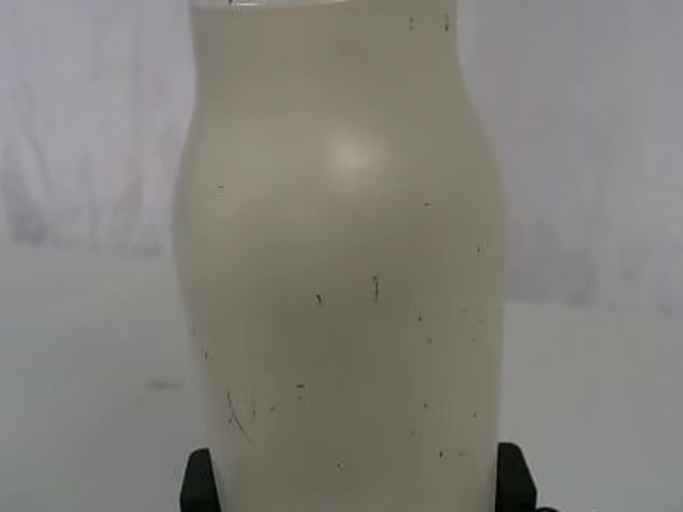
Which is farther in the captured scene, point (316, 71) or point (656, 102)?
point (656, 102)

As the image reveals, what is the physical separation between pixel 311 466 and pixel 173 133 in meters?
0.500

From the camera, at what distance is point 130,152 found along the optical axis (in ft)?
2.011

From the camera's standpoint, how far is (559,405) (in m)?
0.382

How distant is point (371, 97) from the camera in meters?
0.113

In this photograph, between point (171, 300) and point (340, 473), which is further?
point (171, 300)

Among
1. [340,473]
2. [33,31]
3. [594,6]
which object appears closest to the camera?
[340,473]

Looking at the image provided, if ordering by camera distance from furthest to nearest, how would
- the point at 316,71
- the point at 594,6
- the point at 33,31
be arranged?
the point at 33,31
the point at 594,6
the point at 316,71

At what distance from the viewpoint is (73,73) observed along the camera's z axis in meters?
0.602

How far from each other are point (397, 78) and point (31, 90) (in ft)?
1.977

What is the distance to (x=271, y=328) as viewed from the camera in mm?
123

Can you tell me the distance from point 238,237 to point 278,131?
20 millimetres

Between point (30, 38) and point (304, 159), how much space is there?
0.590 meters

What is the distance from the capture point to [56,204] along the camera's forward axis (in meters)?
0.662

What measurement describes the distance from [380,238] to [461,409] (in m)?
0.045

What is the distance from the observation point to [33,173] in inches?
25.90

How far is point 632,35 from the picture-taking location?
456 mm

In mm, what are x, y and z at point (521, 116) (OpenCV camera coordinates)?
(131, -102, 496)

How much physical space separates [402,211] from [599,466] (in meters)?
0.272

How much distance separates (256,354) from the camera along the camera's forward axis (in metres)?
0.127

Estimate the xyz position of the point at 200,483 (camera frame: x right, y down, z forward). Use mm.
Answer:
(-33, 53, 159)

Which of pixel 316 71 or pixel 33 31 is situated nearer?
pixel 316 71

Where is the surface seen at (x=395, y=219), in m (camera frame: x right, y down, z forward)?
(0.009, -0.006, 0.116)
